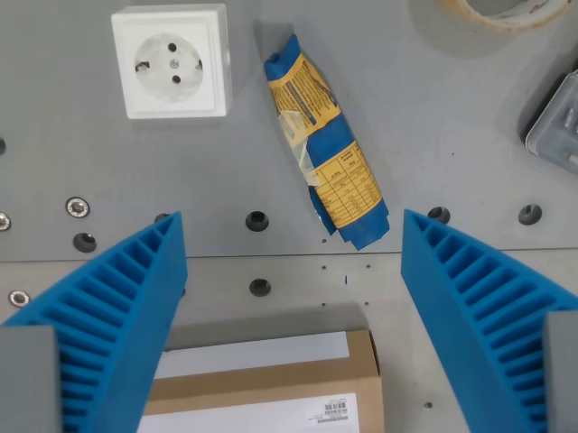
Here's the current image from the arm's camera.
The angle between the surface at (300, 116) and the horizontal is 17 deg.
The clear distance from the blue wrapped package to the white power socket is 2.3 cm.
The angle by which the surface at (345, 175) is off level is 10 deg.
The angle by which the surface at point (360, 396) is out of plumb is 87 deg.
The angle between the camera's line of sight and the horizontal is 65 deg.
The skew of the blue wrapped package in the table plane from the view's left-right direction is 63 deg.
